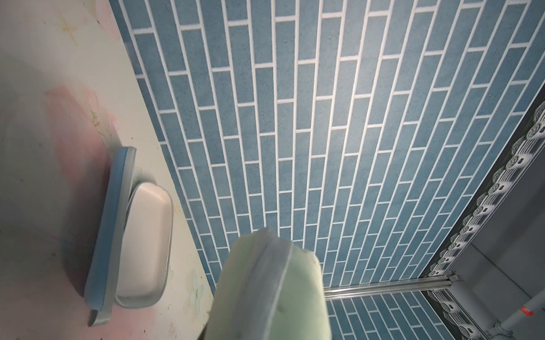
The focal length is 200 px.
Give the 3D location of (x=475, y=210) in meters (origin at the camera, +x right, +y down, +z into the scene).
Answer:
(0.603, 0.114, 0.620)

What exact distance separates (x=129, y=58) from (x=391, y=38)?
46.9 centimetres

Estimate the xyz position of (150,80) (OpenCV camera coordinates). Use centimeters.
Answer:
(-22.8, -15.5, 38.2)

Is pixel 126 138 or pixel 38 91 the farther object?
pixel 126 138

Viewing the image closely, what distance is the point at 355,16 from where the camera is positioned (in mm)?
372

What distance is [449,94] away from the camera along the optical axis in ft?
1.50

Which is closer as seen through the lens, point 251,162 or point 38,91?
point 38,91

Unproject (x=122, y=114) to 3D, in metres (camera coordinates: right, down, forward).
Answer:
(-0.231, -0.080, 0.307)

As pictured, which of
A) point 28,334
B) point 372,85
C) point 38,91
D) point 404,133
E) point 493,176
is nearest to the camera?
point 28,334

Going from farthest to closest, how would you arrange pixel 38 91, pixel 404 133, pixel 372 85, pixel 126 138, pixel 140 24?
pixel 404 133 → pixel 372 85 → pixel 140 24 → pixel 126 138 → pixel 38 91

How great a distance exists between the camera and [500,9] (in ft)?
1.29

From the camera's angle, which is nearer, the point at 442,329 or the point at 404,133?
the point at 404,133

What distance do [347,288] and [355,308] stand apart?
0.07 meters

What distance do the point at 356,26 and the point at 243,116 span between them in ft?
0.83

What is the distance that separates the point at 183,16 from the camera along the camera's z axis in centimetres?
34.1

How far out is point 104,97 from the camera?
0.895ft

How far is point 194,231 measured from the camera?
0.56 metres

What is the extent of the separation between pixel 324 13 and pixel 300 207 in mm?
399

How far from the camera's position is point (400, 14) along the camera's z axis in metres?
0.38

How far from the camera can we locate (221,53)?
0.38 meters

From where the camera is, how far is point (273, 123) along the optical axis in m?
0.45

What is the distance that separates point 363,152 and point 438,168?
220 mm

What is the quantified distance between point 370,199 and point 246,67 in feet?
1.50
